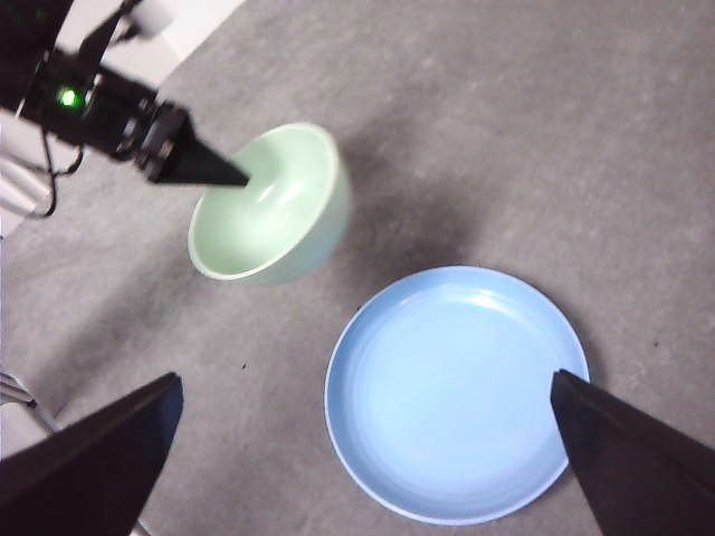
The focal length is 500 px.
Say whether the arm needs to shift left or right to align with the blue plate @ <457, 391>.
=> Right.
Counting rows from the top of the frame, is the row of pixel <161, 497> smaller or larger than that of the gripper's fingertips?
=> Larger.
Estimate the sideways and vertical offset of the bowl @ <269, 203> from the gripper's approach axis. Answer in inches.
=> Left by 3.3 in and down by 1.3 in.
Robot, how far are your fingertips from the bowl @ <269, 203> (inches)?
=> 12.9 in.
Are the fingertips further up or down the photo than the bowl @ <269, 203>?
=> Down.
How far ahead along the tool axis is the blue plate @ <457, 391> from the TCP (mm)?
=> 231 mm.
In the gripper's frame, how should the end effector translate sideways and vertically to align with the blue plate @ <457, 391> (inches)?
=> Right by 2.8 in and down by 6.5 in.
